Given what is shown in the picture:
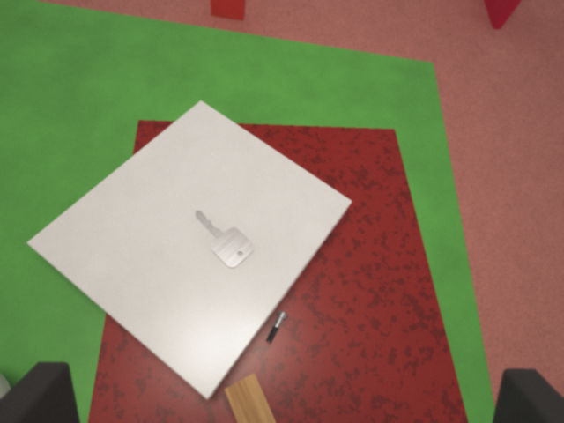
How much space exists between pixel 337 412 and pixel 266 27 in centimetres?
144.2

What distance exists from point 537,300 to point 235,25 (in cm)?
140.1

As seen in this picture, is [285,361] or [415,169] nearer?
[285,361]

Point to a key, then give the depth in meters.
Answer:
[227,242], 0.255 meters

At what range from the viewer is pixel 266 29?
137.6 centimetres

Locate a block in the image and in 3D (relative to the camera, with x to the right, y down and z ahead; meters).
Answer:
[248,402], at (-0.021, 0.122, 0.220)

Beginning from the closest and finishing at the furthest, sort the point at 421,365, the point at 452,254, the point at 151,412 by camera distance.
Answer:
the point at 151,412 → the point at 421,365 → the point at 452,254

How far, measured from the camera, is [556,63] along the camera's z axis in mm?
1498

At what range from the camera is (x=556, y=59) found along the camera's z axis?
1.510m

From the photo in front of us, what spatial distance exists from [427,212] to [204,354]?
0.235m

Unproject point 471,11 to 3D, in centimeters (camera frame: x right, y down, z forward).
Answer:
(88.2, -92.7, 159.9)

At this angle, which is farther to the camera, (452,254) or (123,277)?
(452,254)

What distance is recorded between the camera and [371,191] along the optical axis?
1.083 ft

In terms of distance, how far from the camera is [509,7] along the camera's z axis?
1465 millimetres

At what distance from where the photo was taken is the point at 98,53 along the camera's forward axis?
369 mm

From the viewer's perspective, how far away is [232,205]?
0.896ft

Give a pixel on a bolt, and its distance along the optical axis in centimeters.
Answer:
(277, 325), 25.9 centimeters

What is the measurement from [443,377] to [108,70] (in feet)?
1.381

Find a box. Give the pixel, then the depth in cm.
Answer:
[169, 249], 25.1 cm

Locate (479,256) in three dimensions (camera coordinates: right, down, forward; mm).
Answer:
(591, 136, 1028)

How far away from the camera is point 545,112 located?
4.421 feet
